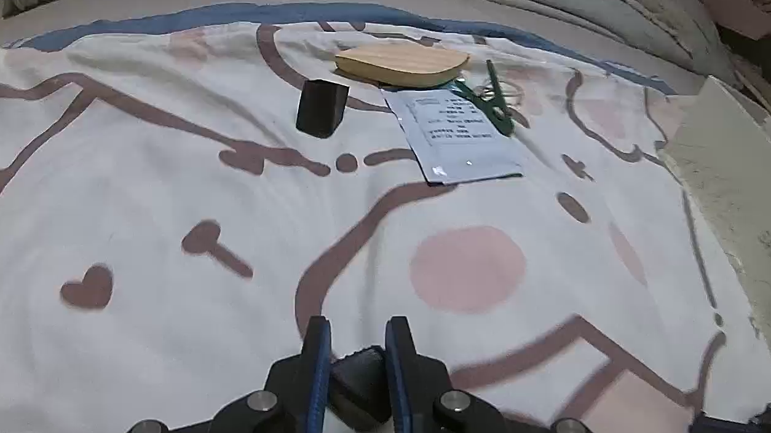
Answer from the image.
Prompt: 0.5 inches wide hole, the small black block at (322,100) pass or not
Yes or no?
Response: no

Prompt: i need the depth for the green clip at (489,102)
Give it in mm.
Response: Maybe 240 millimeters.

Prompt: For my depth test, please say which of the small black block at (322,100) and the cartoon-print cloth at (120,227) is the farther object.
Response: The small black block is further away.

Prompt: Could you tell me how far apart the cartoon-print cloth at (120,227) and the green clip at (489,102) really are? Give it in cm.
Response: About 23.8 centimeters apart.

